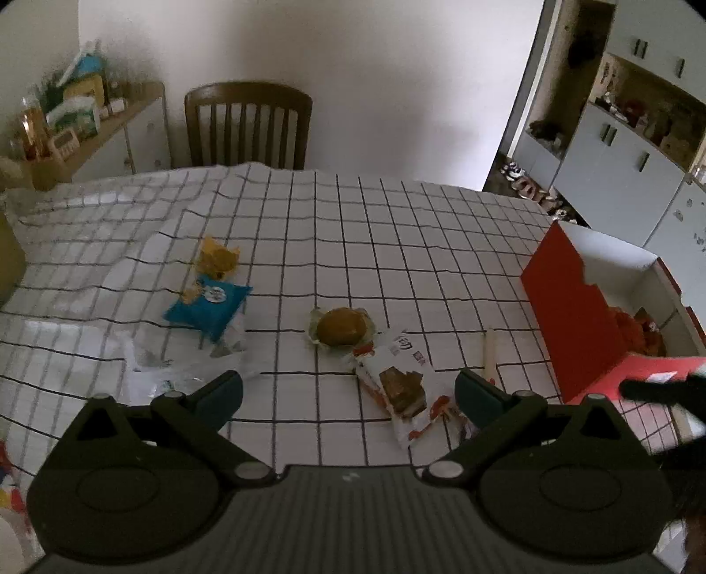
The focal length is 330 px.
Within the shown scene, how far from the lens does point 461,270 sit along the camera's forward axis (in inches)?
17.07

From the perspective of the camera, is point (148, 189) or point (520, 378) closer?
point (520, 378)

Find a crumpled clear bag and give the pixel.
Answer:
[177, 367]

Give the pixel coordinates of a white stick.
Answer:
(489, 353)

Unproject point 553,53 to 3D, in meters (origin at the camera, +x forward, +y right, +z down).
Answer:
(1.883, 1.787, -2.106)

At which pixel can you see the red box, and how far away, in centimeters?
(574, 308), 31.8 centimeters

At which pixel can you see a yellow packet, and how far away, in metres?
(216, 255), 0.340 metres

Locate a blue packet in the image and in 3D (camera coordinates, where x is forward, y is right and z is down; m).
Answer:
(208, 306), at (0.287, -0.131, 0.012)

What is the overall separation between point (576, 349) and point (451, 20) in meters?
1.107

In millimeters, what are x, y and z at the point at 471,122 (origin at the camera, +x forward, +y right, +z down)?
(1105, 475, -671)

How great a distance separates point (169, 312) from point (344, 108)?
100.9 cm

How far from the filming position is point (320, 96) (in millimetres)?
994

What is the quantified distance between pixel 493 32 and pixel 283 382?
127.6cm

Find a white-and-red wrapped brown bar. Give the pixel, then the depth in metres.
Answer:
(399, 384), 0.278 metres

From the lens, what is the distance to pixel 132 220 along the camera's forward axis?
0.409 meters

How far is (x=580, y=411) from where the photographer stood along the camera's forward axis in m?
0.073

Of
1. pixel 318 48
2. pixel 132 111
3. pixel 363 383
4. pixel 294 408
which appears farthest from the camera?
pixel 318 48

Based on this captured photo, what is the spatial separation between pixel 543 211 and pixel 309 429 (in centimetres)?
63.9

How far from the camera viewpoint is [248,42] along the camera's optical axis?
0.801 meters

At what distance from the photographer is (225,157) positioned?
1.081 metres

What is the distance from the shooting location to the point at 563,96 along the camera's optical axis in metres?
2.154

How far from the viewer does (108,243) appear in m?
0.373

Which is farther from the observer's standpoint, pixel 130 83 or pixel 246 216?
pixel 130 83
